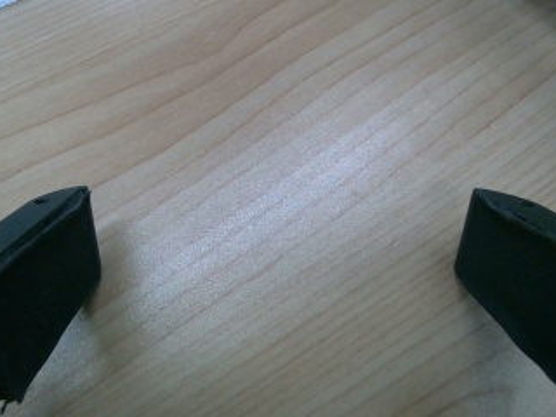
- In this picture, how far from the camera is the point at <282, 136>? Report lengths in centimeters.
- 11.1 cm.
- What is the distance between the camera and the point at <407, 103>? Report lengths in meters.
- 0.118 m.
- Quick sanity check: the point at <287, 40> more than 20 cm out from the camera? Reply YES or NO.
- NO.
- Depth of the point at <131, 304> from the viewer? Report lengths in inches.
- 3.6 in.
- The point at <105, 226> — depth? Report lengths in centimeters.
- 9.8 cm.
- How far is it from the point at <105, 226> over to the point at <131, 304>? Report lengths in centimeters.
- 2.2 cm.
